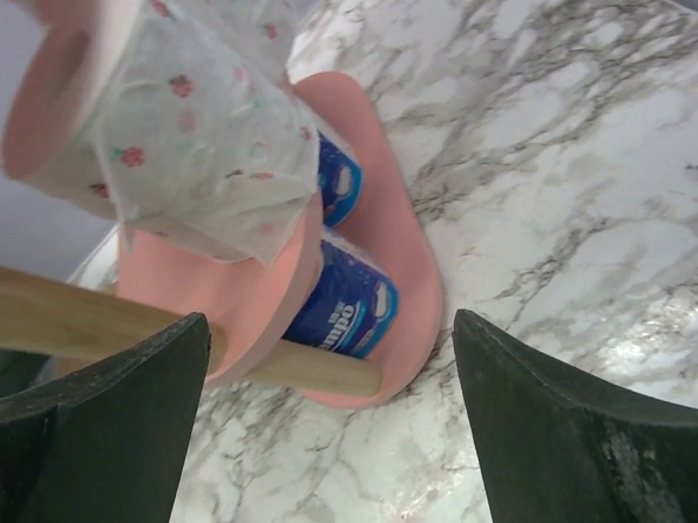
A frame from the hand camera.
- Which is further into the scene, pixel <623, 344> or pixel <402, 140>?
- pixel <402, 140>
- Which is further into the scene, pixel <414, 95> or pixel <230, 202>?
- pixel <414, 95>
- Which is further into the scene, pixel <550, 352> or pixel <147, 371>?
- pixel <550, 352>
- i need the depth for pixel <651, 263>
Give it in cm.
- 32.1 cm
